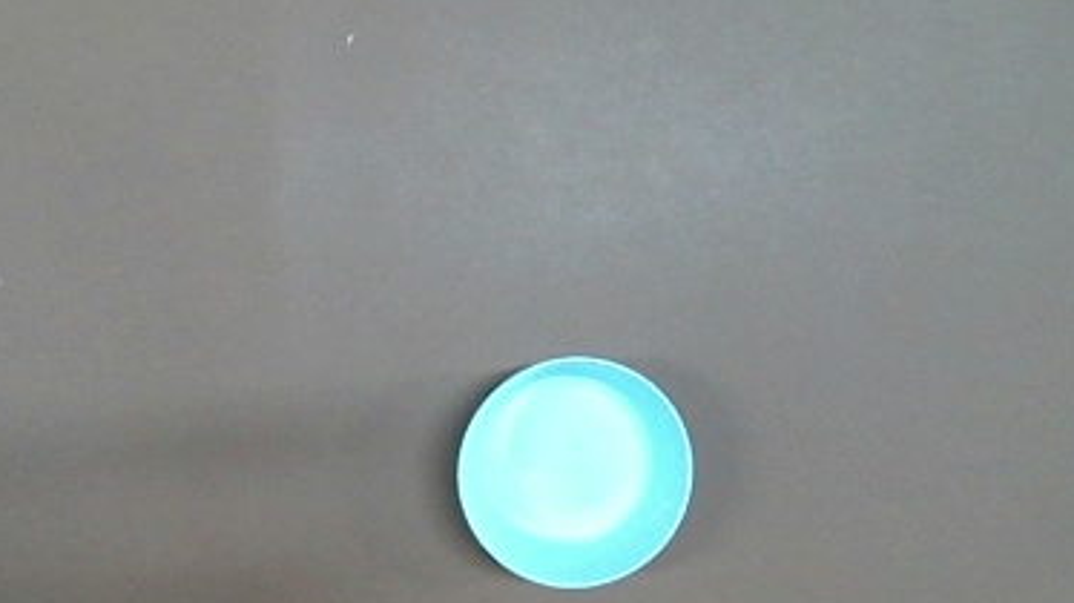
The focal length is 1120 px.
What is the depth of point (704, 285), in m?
0.597
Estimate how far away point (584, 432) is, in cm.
60.1
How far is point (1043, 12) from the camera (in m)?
0.569
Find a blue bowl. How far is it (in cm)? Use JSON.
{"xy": [575, 463], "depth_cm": 60.5}
